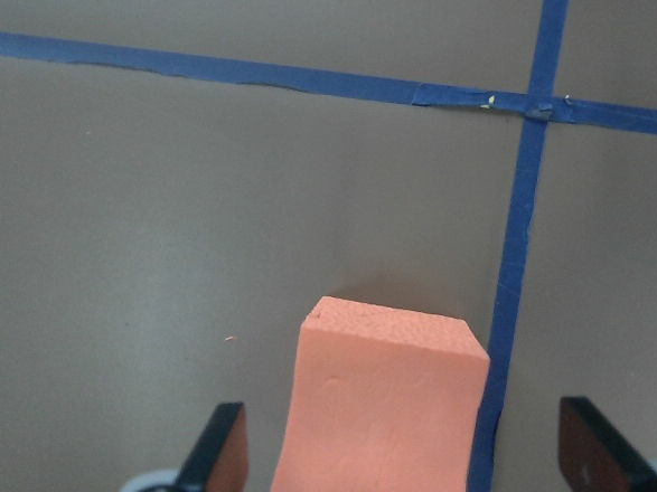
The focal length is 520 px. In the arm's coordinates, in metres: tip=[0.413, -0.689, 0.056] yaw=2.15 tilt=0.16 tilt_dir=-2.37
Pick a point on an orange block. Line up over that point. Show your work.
Orange block: pixel (388, 380)
Going straight down, the gripper lands at: (399, 412)
Gap right in the picture ≈ -0.003 m
Gap up in the picture ≈ 0.012 m
Picture right, in the arm's axes = (cos(yaw), sin(yaw)) = (cos(2.15), sin(2.15)) = (-0.547, 0.837)
Picture up, in the arm's axes = (-sin(yaw), cos(yaw)) = (-0.837, -0.547)
Move = gap right · picture right + gap up · picture up = -0.003 · (-0.547, 0.837) + 0.012 · (-0.837, -0.547) = (-0.008, -0.009) m
Goal = tip + move = (0.413, -0.689) + (-0.008, -0.009) = (0.405, -0.698) m
Length of the move = √((-0.008)² + (-0.009)²) = 0.012 m
Lined up already (within 0.02 m)? 0.012 < 0.02, so yes
